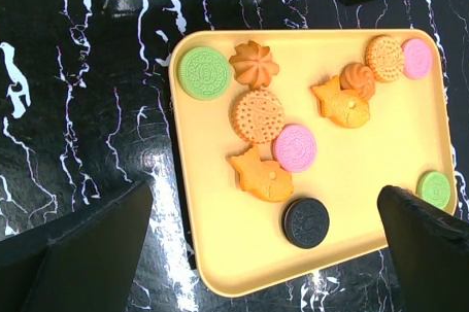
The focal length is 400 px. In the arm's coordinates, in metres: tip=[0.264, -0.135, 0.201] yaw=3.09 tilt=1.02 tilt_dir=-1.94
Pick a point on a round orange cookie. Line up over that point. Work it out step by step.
Round orange cookie: at (259, 116)
Spot straight below the gripper: (156, 181)
Error right in the image: about 0.081 m
Error up in the image: about 0.056 m
Image right, in the arm's axes = (cos(yaw), sin(yaw)) = (cos(3.09), sin(3.09)) = (-0.999, 0.052)
Image up, in the arm's axes = (-sin(yaw), cos(yaw)) = (-0.052, -0.999)
Move = error right * image right + error up * image up = 0.081 * (-0.999, 0.052) + 0.056 * (-0.052, -0.999) = (-0.084, -0.052) m
Goal = tip + move = (0.264, -0.135) + (-0.084, -0.052) = (0.180, -0.187) m
Distance to move = sqrt((-0.084)^2 + (-0.052)^2) = 0.099 m
Lined up already (within 0.02 m)? 0.099 >= 0.02, so no
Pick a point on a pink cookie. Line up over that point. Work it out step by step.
Pink cookie: at (295, 145)
Spot straight below the gripper: (156, 181)
Error right in the image: about 0.120 m
Error up in the image: about 0.033 m
Image right, in the arm's axes = (cos(yaw), sin(yaw)) = (cos(3.09), sin(3.09)) = (-0.999, 0.052)
Image up, in the arm's axes = (-sin(yaw), cos(yaw)) = (-0.052, -0.999)
Move = error right * image right + error up * image up = 0.120 * (-0.999, 0.052) + 0.033 * (-0.052, -0.999) = (-0.122, -0.027) m
Goal = tip + move = (0.264, -0.135) + (-0.122, -0.027) = (0.142, -0.162) m
Distance to move = sqrt((-0.122)^2 + (-0.027)^2) = 0.125 m
Lined up already (within 0.02 m)? 0.125 >= 0.02, so no
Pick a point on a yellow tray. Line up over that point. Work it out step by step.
Yellow tray: at (244, 255)
Spot straight below the gripper: (156, 181)
Error right in the image: about 0.076 m
Error up in the image: about -0.063 m
Image right, in the arm's axes = (cos(yaw), sin(yaw)) = (cos(3.09), sin(3.09)) = (-0.999, 0.052)
Image up, in the arm's axes = (-sin(yaw), cos(yaw)) = (-0.052, -0.999)
Move = error right * image right + error up * image up = 0.076 * (-0.999, 0.052) + (-0.063) * (-0.052, -0.999) = (-0.073, 0.067) m
Goal = tip + move = (0.264, -0.135) + (-0.073, 0.067) = (0.191, -0.068) m
Distance to move = sqrt((-0.073)^2 + 0.067^2) = 0.099 m
Lined up already (within 0.02 m)? 0.099 >= 0.02, so no
